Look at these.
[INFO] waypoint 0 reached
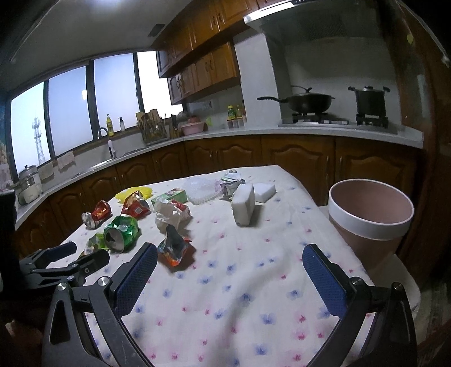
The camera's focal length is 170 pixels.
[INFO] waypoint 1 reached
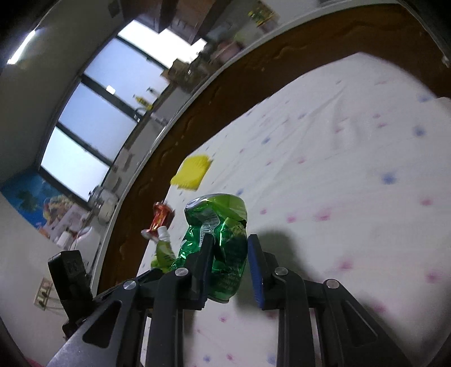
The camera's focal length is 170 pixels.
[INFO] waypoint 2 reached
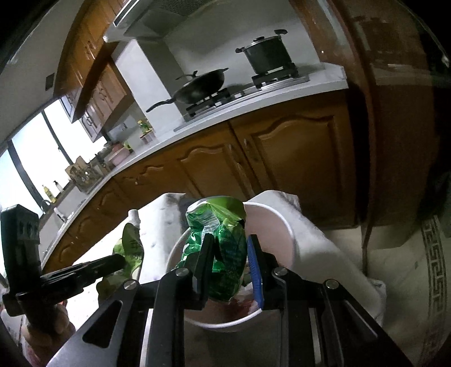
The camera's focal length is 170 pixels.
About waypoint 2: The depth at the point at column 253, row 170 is 77.2 cm.
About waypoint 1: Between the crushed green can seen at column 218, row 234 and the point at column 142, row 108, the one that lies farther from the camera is the point at column 142, row 108.
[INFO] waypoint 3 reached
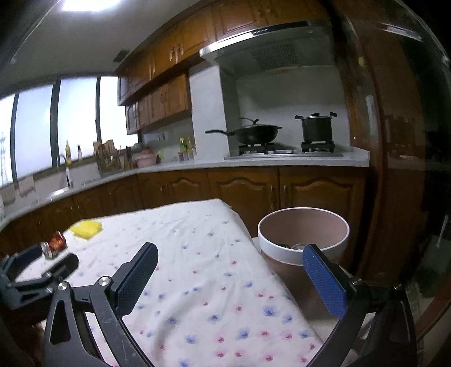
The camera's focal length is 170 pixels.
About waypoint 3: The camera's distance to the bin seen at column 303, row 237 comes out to 43.8 cm.
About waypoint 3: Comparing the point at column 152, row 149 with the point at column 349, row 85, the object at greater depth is the point at column 152, row 149.
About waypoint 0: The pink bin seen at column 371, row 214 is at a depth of 33.7 cm.
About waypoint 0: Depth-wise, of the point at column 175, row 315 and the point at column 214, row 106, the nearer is the point at column 175, row 315.
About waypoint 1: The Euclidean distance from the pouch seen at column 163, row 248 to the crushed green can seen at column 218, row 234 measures 13.1 cm.
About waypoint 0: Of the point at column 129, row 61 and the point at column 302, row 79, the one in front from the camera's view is the point at column 302, row 79.
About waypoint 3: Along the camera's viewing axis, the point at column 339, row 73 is 89.1 cm out.
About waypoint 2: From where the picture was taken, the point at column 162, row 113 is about 108.6 cm away.
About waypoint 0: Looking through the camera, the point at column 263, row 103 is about 119.9 cm away.
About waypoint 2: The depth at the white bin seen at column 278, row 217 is 24.0 cm.
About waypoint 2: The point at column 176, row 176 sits 100.5 cm from the camera.
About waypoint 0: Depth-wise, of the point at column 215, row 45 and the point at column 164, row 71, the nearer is the point at column 215, row 45.
